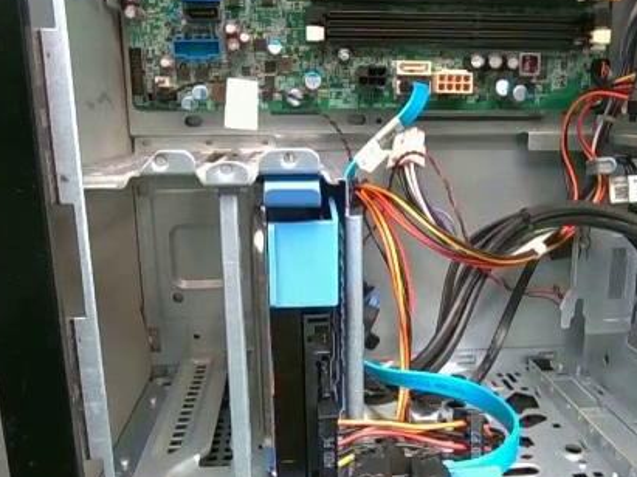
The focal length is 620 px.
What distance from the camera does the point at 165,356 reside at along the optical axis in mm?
352

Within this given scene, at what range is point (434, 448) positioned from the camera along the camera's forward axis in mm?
199

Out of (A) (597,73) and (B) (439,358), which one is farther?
(A) (597,73)

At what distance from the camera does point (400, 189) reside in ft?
1.082

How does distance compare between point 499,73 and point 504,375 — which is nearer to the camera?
point 499,73

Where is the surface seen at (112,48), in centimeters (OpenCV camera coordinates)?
(-9.6, -8.8, 29.3)

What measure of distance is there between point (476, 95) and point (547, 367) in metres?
0.164

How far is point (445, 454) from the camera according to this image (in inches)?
7.75

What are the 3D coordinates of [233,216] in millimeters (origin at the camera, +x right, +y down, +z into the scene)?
(-25, -7, 184)

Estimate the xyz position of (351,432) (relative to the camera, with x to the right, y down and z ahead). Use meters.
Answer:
(0.011, 0.064, 0.200)

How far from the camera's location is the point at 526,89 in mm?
308

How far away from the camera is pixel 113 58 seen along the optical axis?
11.63 inches

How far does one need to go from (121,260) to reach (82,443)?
13.4cm

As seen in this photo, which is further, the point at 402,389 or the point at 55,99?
the point at 402,389

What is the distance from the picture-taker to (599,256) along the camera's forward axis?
0.292 m

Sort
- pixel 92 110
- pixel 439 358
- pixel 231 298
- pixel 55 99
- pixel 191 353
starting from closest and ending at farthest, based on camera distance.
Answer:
pixel 55 99, pixel 231 298, pixel 92 110, pixel 439 358, pixel 191 353

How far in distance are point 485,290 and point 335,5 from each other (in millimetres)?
177

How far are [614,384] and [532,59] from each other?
177 mm

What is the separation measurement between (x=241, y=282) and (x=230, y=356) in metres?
0.024

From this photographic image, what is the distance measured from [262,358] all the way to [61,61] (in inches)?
4.11

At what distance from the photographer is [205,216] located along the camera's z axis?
339 millimetres

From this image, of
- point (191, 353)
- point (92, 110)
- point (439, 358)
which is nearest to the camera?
point (92, 110)

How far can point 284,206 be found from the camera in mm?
177
